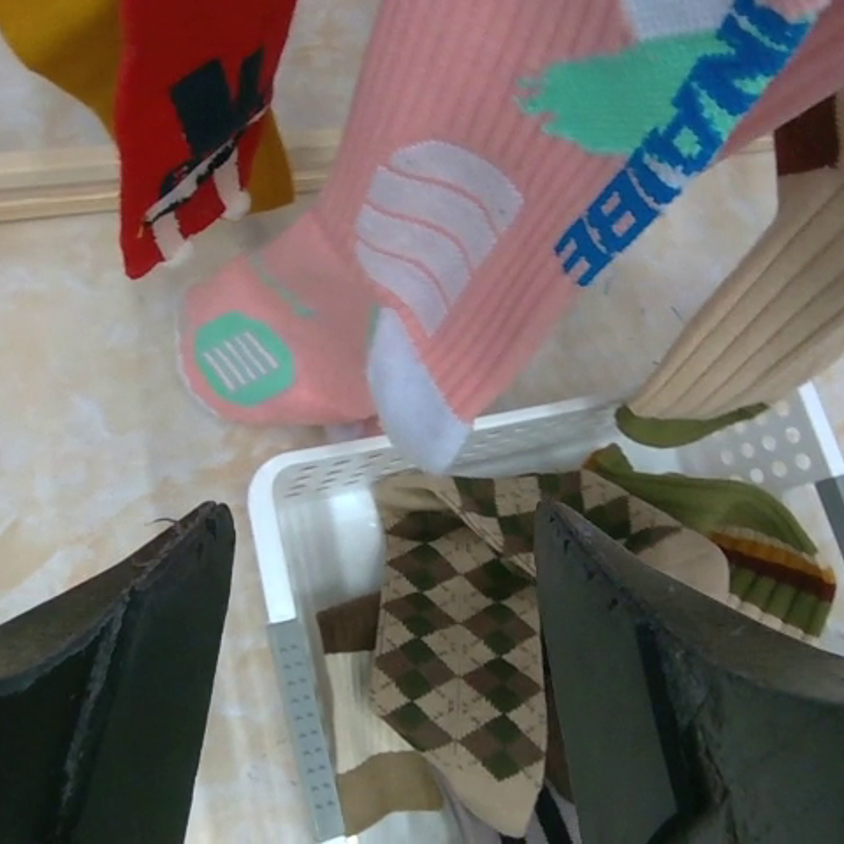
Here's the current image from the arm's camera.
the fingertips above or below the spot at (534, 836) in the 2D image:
above
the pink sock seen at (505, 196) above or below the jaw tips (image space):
above
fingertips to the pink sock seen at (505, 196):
7.8cm
